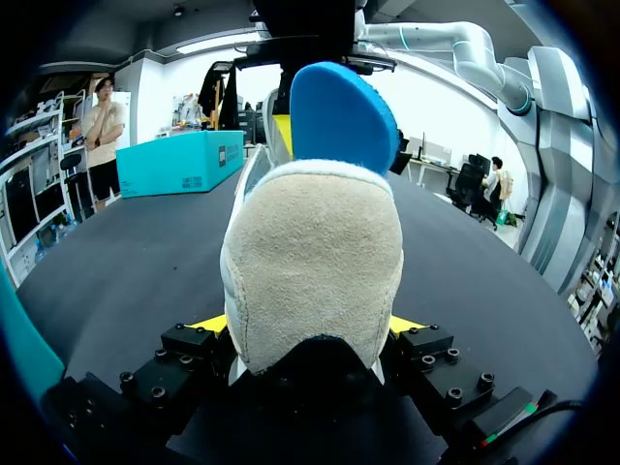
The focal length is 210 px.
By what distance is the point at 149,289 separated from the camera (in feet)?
0.490

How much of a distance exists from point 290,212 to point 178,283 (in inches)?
6.54

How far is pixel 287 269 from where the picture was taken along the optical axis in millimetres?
61

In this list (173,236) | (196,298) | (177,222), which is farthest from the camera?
(177,222)

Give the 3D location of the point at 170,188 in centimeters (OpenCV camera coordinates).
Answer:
(-32.6, -11.6, 39.7)

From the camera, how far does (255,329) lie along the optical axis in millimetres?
62

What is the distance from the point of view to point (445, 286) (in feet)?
0.606

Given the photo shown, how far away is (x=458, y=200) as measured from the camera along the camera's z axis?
2560 mm

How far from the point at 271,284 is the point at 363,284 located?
29 mm

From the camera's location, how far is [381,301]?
6.4 centimetres

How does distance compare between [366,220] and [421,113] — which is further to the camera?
[421,113]

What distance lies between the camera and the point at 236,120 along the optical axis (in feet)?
6.962

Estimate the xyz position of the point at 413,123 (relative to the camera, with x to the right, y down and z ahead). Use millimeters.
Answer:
(1769, -1924, 2742)

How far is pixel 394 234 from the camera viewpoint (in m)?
0.064

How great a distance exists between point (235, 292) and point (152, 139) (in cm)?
390.4

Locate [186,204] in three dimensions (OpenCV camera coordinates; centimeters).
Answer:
(-23.9, -6.4, 34.7)

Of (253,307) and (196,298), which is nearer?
(253,307)

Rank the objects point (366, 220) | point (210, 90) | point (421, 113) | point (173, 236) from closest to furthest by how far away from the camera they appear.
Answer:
point (366, 220) < point (173, 236) < point (210, 90) < point (421, 113)

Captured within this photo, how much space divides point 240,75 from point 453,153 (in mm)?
3977

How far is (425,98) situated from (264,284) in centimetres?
402.3

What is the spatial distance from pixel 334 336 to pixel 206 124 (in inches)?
121.88

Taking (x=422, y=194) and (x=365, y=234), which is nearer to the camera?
(x=365, y=234)

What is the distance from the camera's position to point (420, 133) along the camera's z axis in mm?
2811
